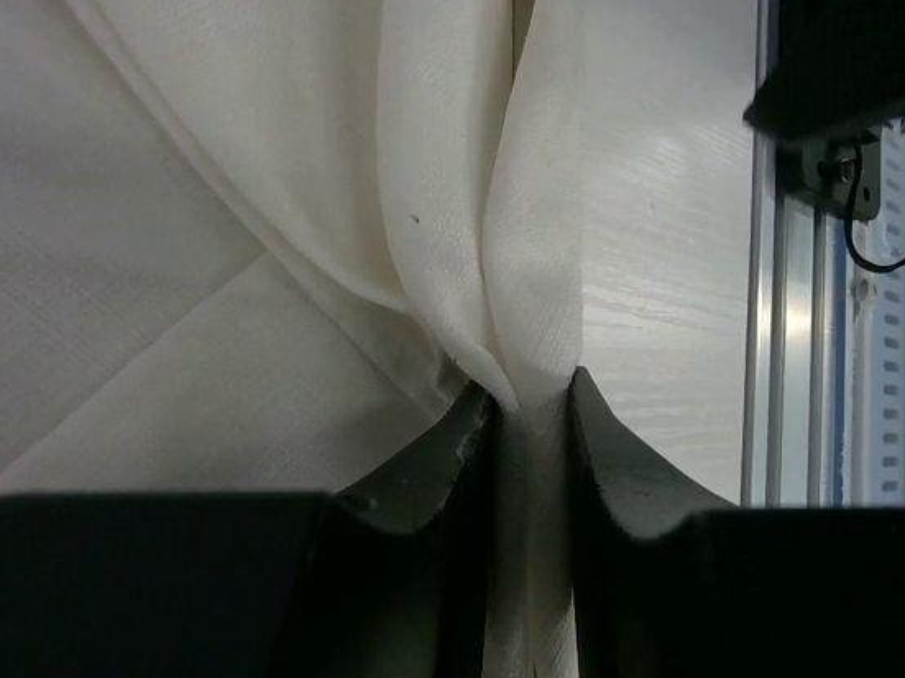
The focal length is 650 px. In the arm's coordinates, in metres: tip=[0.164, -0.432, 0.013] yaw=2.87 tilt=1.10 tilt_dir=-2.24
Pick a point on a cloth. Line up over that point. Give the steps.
Cloth: at (288, 199)
Spot straight below the gripper: (525, 382)
Offset right in the image: about -0.053 m
Offset up in the image: about 0.036 m
Image right, in the arm's axes = (cos(yaw), sin(yaw)) = (cos(2.87), sin(2.87)) = (-0.963, 0.268)
Image up, in the arm's axes = (-sin(yaw), cos(yaw)) = (-0.268, -0.963)
Move = offset right * image right + offset up * image up = -0.053 * (-0.963, 0.268) + 0.036 * (-0.268, -0.963) = (0.041, -0.049) m
Target = tip + move = (0.164, -0.432) + (0.041, -0.049) = (0.205, -0.481) m
Distance to move = sqrt(0.041^2 + (-0.049)^2) = 0.064 m
Lined up before moving (within 0.02 m)? 0.064 >= 0.02, so no
